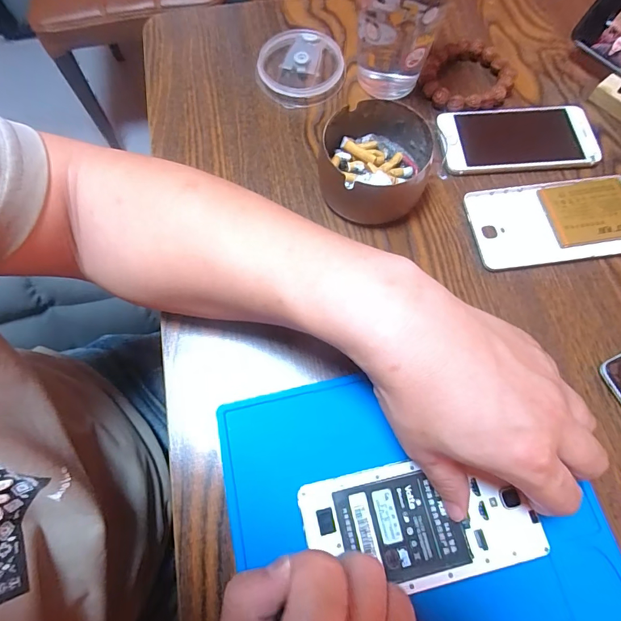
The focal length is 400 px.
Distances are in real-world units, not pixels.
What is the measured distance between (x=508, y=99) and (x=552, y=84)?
0.054 m

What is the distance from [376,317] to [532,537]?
0.175 meters

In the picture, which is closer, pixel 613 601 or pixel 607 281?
pixel 613 601

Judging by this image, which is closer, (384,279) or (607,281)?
(384,279)

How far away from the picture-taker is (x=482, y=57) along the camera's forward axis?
0.385m

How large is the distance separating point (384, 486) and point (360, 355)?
10.2 cm

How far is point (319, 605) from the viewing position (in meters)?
0.129

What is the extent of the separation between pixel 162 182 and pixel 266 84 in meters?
0.201

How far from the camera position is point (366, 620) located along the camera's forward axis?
0.154 meters

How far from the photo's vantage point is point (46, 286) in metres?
0.501

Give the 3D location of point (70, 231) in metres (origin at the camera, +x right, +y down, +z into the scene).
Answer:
(-0.150, -0.049, 0.247)

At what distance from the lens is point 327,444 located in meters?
0.270

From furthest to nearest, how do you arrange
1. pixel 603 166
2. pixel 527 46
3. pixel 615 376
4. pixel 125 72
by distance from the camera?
pixel 125 72 → pixel 527 46 → pixel 603 166 → pixel 615 376

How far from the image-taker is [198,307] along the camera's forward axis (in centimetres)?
25.1

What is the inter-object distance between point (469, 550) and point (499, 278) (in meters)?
0.191

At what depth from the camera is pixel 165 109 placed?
0.376 m

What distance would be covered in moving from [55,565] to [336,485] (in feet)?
0.683

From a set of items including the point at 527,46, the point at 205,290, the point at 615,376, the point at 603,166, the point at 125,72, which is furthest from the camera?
the point at 125,72

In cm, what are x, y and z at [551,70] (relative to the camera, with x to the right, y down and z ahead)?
(23.8, -23.7, 39.2)

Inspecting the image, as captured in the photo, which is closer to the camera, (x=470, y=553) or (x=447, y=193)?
(x=470, y=553)

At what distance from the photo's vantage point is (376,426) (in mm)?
270

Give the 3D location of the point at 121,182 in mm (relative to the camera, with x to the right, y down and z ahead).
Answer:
(-112, -76, 236)

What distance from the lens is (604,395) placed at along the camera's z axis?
280 mm
